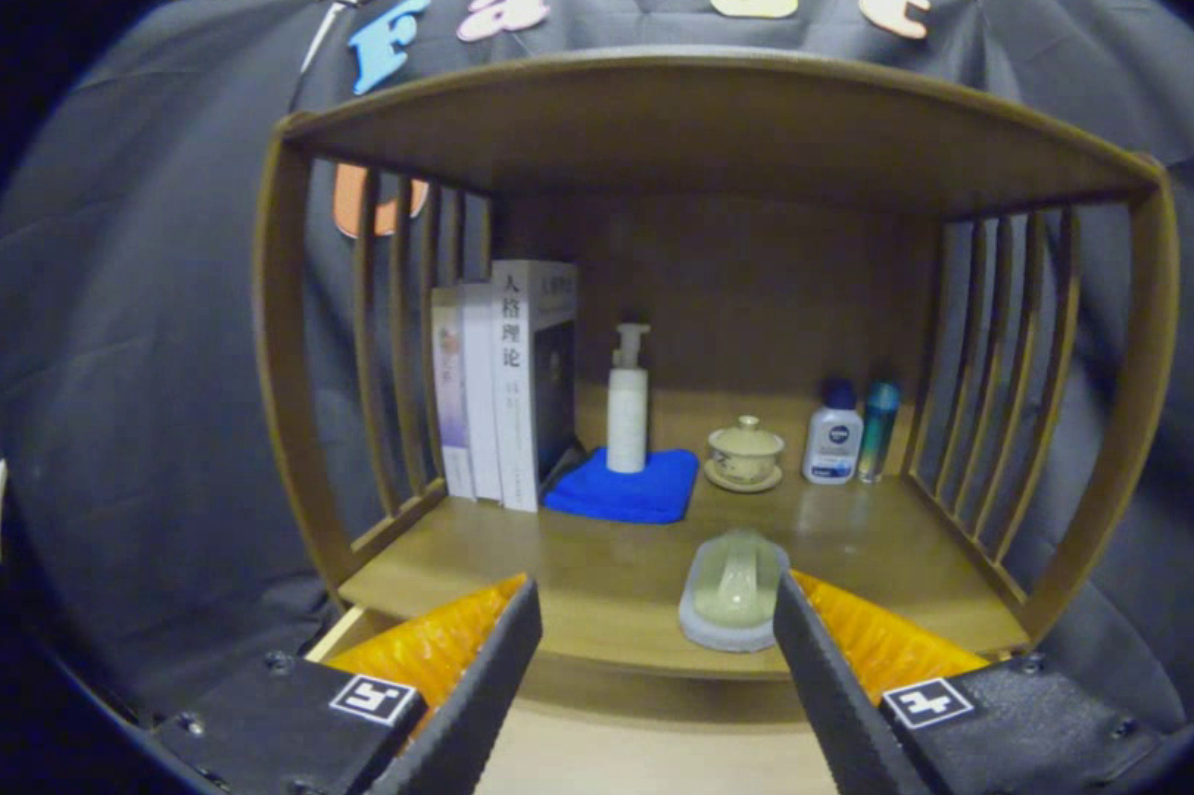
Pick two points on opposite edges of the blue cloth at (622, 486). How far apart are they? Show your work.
Real size ≈ 13.8 cm
Edges: (555, 486), (692, 486)
Apparent size = 692 − 555 = 137 px
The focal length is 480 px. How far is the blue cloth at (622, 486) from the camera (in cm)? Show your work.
Depth = focal length × real size ÷ apparent size = 480 × 13.8 ÷ 137 = 48.4 cm
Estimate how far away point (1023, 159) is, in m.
0.211
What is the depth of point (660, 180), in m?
0.421
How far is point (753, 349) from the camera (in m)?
0.528
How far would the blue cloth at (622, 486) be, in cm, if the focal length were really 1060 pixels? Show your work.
Depth = focal length × real size ÷ apparent size = 1060 × 13.8 ÷ 137 = 106.8 cm
